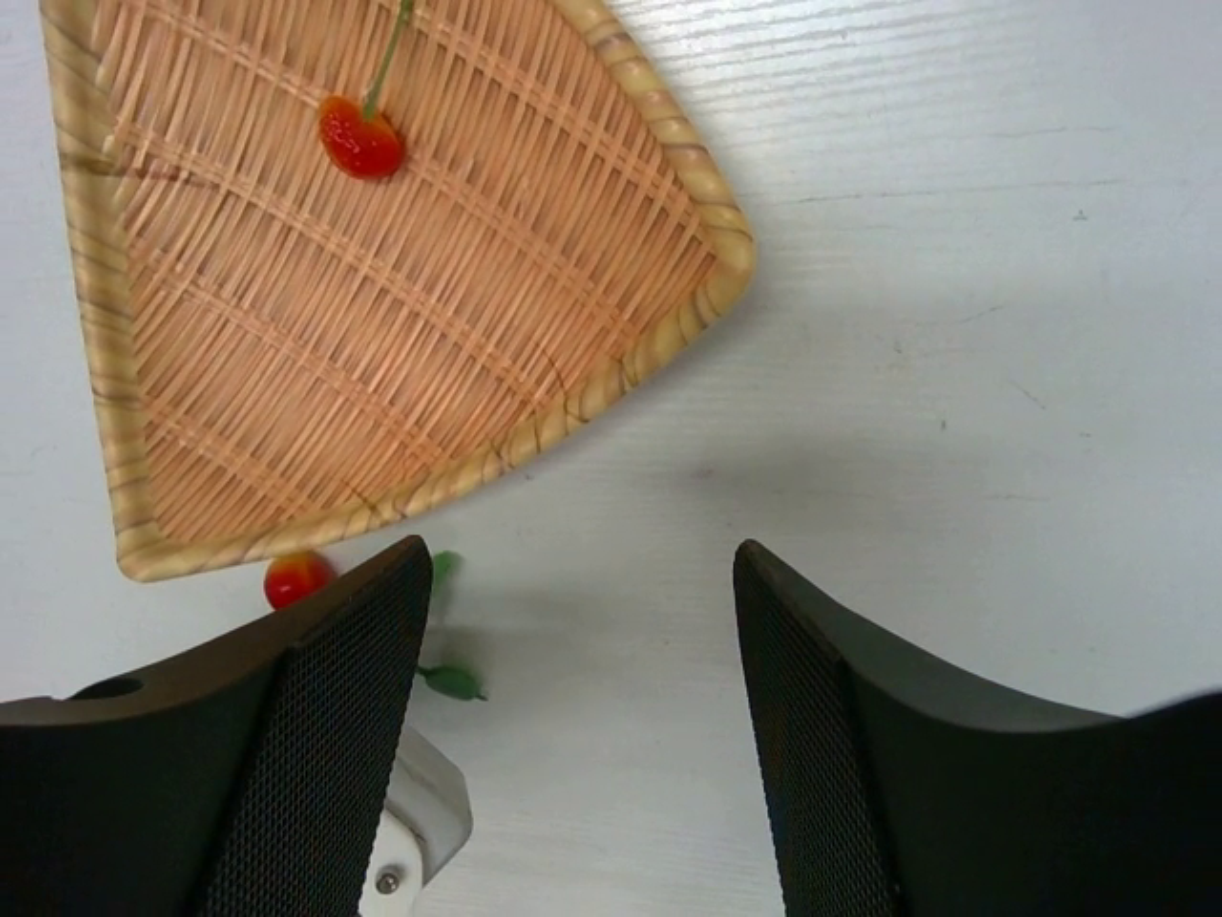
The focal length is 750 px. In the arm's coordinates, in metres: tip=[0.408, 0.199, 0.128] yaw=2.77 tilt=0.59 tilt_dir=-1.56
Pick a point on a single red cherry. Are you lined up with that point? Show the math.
Single red cherry: pixel (361, 138)
Going straight down, the gripper lands at: (675, 409)
Offset right in the picture ≈ -0.094 m
Offset up in the picture ≈ 0.084 m
Picture right, in the arm's axes = (cos(yaw), sin(yaw)) = (cos(2.77), sin(2.77)) = (-0.932, 0.363)
Picture up, in the arm's axes = (-sin(yaw), cos(yaw)) = (-0.363, -0.932)
Move = offset right · picture right + offset up · picture up = -0.094 · (-0.932, 0.363) + 0.084 · (-0.363, -0.932) = (0.057, -0.112) m
New position = tip + move = (0.408, 0.199) + (0.057, -0.112) = (0.465, 0.087) m
Length of the move = √(0.057² + (-0.112)²) = 0.126 m
Lined up (within 0.02 m)? 0.126 ≥ 0.02, so no
